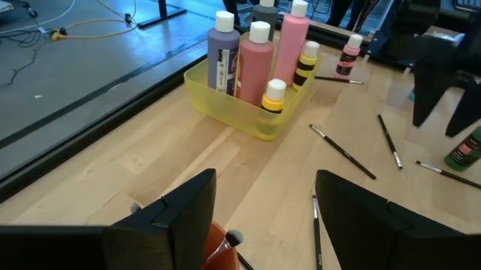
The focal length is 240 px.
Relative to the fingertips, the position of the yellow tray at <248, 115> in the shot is higher.
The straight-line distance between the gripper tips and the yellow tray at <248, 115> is 27.8 cm.
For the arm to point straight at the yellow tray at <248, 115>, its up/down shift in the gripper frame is 4.3 cm down.
